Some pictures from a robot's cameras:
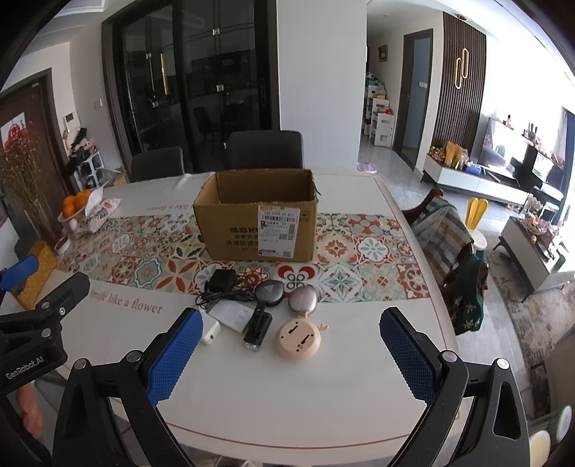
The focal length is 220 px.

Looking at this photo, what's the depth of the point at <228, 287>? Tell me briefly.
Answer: About 15.9 inches from the camera.
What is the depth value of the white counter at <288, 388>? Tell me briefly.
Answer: It's roughly 11.5 inches from the lens.
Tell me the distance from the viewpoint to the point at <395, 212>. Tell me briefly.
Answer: I'd say 24.3 inches.
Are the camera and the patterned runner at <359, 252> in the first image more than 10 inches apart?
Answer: yes
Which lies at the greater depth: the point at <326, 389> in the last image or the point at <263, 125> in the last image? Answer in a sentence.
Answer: The point at <263, 125> in the last image sits farther back.
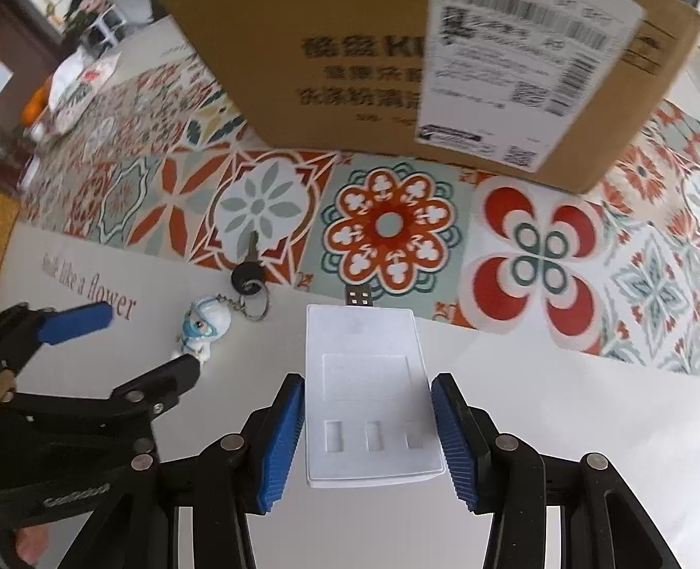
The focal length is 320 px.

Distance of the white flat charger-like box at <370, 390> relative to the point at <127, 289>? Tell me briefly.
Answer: The distance is about 8.9 inches.
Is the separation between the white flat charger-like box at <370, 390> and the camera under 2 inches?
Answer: no
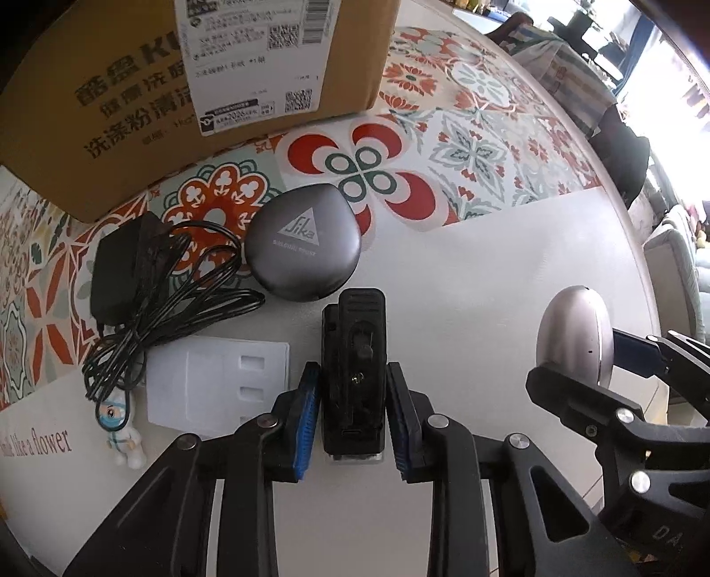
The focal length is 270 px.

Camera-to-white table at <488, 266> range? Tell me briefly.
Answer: The camera is 5.9 inches from the white table at <488, 266>.
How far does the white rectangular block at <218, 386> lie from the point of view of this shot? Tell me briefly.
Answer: Approximately 4.3 inches.
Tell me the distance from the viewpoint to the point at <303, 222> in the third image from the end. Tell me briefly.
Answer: Estimated at 15.8 inches.
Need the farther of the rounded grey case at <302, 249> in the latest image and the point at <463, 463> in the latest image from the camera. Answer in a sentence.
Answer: The rounded grey case at <302, 249> in the latest image is further away.
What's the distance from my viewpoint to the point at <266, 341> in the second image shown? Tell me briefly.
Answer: It's roughly 7.1 inches from the lens.
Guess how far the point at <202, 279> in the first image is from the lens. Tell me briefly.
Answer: It's 17.7 inches away.
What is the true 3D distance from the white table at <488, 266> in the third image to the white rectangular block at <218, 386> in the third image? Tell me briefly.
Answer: Best guess: 6.3 inches.
